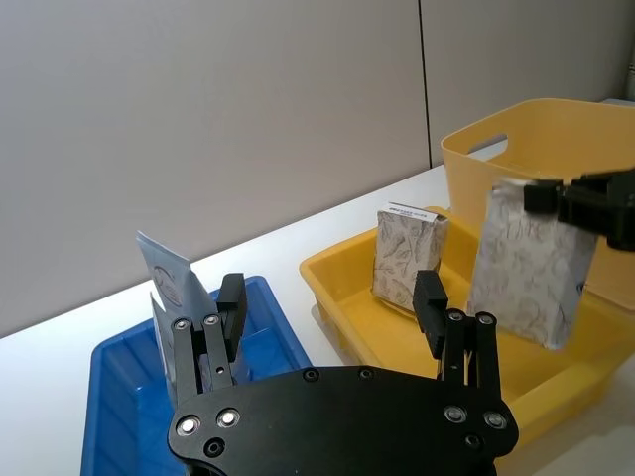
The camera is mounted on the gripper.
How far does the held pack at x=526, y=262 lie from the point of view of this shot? Approx. 25.2 centimetres.
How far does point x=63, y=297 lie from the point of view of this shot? Approx. 51.2 centimetres.
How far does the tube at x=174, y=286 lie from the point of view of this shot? Approx. 28.8 centimetres.
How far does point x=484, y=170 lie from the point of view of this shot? Approx. 40.1 centimetres.
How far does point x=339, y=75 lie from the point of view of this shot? Approx. 55.5 centimetres.
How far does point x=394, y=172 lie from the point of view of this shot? Approx. 68.3 centimetres.
